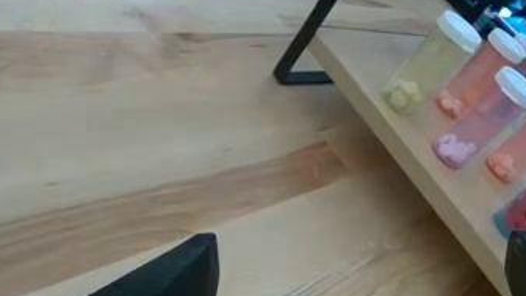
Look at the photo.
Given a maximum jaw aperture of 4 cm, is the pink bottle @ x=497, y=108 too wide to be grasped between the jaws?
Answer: no
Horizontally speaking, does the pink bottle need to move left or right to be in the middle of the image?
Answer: left
